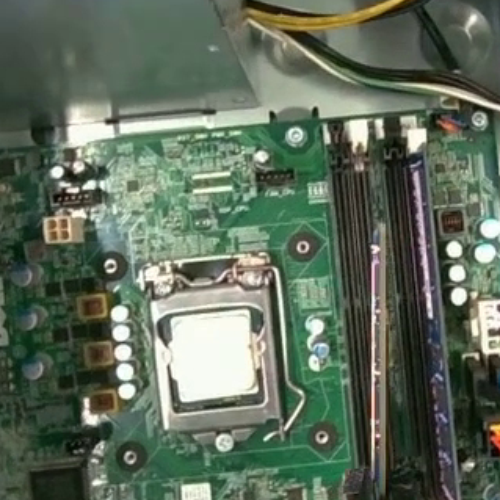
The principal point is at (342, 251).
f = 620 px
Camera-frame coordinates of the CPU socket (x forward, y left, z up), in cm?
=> (23.8, 4.9, -2.1)
